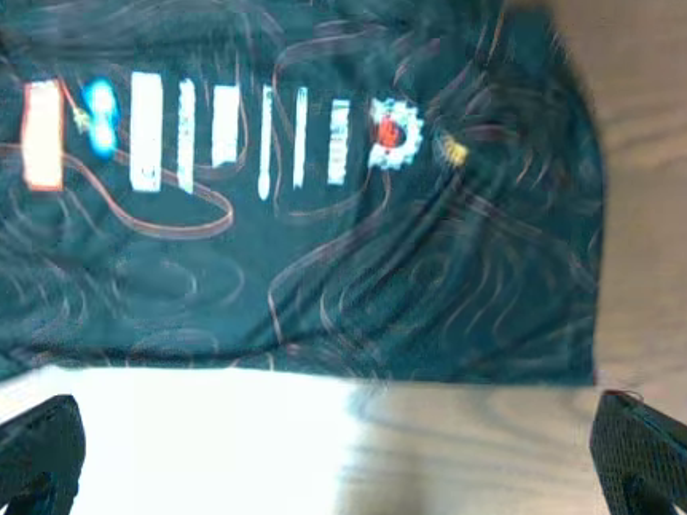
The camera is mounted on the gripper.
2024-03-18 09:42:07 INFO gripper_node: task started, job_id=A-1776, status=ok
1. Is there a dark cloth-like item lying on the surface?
Yes, a dark cloth-like item is lying on the surface.
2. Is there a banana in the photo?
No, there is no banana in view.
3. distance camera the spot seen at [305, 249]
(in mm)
Maybe 393 mm.
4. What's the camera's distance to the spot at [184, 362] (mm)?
400 mm, roughly.
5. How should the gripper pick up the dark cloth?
Pinch a fold or an edge of the cloth and lift it slowly so it doesn't slip out.
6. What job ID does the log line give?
A-1776
